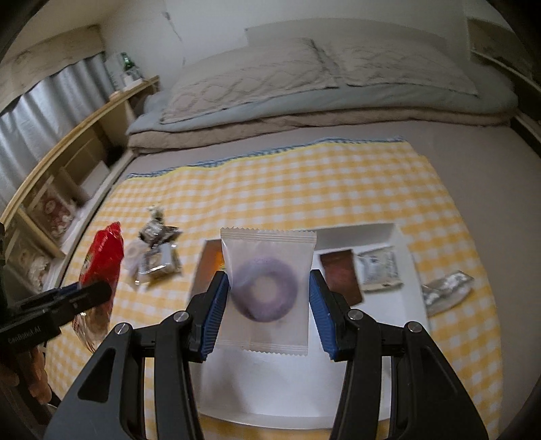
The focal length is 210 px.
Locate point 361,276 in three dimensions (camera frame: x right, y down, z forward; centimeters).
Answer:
(13.7, 7.9, 27.0)

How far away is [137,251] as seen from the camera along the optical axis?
396 mm

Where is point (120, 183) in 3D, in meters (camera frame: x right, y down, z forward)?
(-0.562, -0.145, 0.654)

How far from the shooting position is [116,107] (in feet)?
2.23

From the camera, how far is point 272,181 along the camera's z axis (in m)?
0.46

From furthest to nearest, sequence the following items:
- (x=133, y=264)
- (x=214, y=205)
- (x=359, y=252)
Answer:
1. (x=214, y=205)
2. (x=133, y=264)
3. (x=359, y=252)

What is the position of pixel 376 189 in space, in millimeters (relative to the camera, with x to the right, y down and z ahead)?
(223, -64, 374)

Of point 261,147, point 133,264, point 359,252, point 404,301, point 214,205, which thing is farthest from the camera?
point 261,147

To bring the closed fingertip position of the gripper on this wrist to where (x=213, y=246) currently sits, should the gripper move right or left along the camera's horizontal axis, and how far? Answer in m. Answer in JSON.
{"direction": "left", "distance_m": 0.088}

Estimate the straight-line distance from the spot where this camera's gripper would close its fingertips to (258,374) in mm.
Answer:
187

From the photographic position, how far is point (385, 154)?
42.8cm

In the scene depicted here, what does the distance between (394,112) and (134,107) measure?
44.02 inches

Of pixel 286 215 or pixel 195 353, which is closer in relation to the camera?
pixel 195 353

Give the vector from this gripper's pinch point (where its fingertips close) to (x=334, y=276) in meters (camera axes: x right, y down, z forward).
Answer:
(0.096, 0.042, 0.148)

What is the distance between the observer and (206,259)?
31.9 centimetres

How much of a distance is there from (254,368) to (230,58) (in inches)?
41.26

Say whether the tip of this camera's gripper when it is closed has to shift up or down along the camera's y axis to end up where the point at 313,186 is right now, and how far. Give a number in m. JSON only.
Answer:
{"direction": "up", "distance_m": 0.107}

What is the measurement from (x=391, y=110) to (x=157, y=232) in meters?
0.80

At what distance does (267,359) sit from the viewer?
0.23 metres

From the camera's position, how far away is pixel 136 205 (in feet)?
1.72

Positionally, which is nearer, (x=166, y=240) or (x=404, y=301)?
(x=404, y=301)

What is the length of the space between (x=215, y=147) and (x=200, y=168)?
16.6 centimetres

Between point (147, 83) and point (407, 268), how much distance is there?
1279 millimetres

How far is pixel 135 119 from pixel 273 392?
1.09 meters

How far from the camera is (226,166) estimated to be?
53.6 centimetres

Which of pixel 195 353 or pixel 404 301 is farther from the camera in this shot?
pixel 404 301

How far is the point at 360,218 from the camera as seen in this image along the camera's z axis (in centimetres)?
34.3
